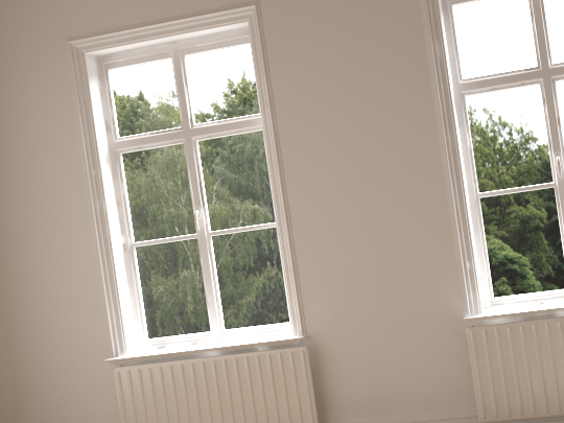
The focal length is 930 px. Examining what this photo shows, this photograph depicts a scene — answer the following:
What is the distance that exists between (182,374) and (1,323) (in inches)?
49.8

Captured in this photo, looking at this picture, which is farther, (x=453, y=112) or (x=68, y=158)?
(x=68, y=158)

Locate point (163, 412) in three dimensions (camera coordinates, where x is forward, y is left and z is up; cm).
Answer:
(555, 69, -118)

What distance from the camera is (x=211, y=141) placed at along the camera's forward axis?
573cm

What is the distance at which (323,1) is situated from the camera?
5.27 metres

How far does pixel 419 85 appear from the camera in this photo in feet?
16.8

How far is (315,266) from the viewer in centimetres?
532

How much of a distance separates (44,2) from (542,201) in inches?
126

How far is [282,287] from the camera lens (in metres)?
5.61

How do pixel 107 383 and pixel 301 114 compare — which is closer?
pixel 301 114

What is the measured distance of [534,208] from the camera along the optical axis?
514cm

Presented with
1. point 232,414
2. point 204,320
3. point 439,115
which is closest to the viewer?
point 439,115

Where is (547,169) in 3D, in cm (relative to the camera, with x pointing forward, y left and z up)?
(511, -150, 24)

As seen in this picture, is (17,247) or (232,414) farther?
(17,247)

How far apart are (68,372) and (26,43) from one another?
2024 mm

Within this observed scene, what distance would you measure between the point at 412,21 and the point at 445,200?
3.32 ft

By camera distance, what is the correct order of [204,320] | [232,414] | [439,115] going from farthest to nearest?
[204,320]
[232,414]
[439,115]

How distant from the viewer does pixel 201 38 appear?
570 cm

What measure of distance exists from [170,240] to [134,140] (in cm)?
66

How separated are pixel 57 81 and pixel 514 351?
10.3 ft

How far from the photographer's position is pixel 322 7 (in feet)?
17.3

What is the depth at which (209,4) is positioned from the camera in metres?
5.48

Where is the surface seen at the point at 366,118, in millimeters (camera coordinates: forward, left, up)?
(5214, -475, 525)
